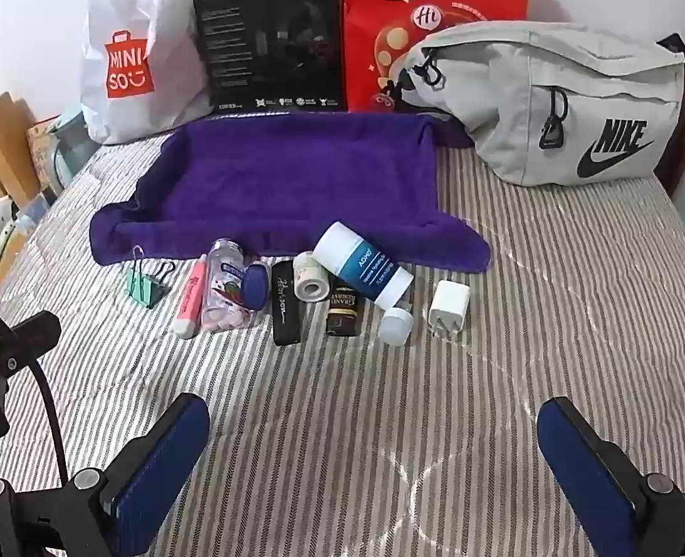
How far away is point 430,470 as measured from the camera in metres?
0.228

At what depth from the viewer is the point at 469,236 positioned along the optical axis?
319 mm

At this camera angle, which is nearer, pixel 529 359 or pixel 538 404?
pixel 538 404

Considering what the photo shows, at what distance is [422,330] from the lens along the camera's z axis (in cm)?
29.8

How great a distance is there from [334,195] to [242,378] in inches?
8.38

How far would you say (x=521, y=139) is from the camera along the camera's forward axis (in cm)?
34.9

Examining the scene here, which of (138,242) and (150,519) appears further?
(138,242)

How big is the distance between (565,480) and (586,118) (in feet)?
1.255

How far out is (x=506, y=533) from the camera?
0.193 metres

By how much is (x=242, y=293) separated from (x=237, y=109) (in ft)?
1.250

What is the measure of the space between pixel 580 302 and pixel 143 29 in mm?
621

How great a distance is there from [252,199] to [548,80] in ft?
1.099

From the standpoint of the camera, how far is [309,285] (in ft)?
1.052

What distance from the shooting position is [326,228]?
0.325 m

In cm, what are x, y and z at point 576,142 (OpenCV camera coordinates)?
(24.7, -14.8, 33.9)

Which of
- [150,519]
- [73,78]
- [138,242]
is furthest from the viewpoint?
[73,78]

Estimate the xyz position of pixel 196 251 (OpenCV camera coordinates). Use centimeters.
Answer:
(-14.3, -2.6, 35.7)

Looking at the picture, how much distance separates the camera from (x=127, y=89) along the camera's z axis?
453 mm

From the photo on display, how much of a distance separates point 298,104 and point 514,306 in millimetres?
421

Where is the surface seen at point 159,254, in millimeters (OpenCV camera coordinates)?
(-188, -25, 365)

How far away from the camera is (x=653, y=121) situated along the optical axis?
1.087 ft

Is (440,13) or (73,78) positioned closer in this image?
(440,13)

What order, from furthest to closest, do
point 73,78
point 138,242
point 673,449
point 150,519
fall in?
1. point 73,78
2. point 138,242
3. point 673,449
4. point 150,519
